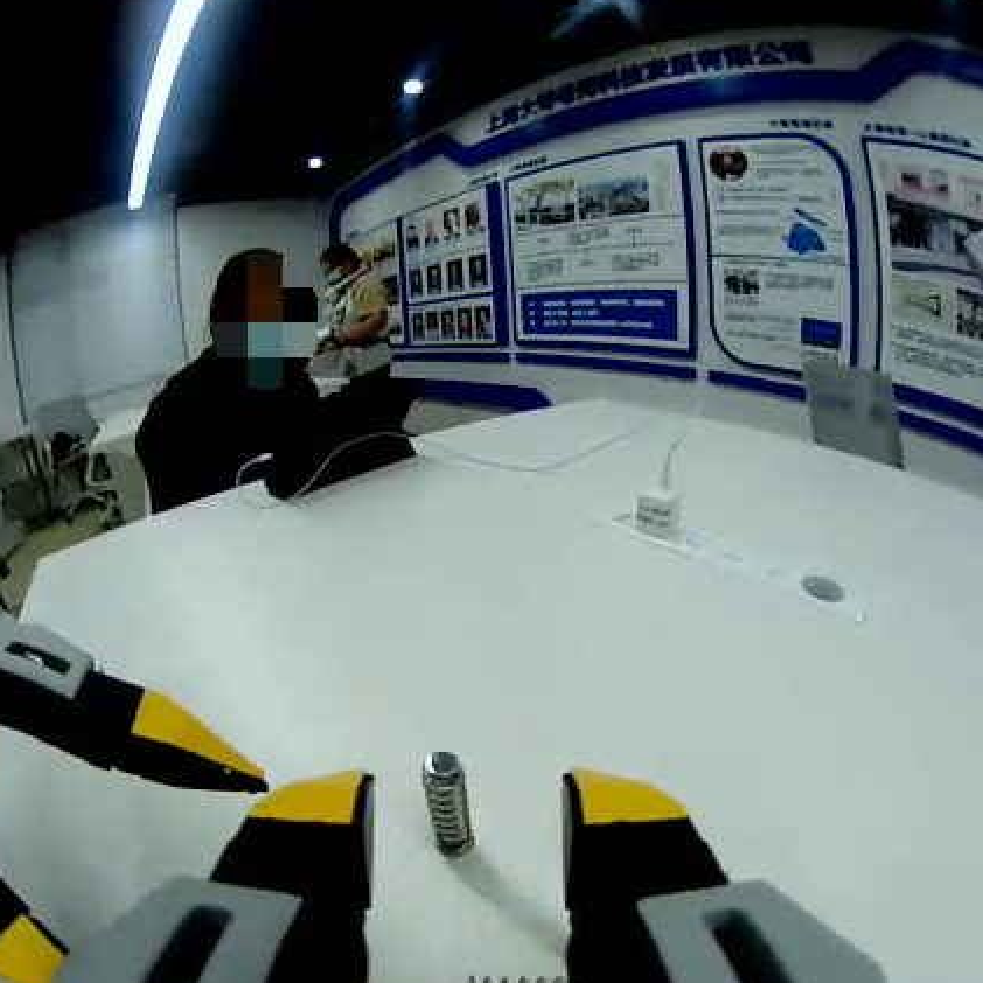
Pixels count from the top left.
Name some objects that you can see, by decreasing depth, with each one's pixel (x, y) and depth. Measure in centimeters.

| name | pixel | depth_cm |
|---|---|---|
| office chair | [68, 428] | 282.7 |
| white power adapter | [659, 507] | 42.4 |
| metal spring | [444, 785] | 15.9 |

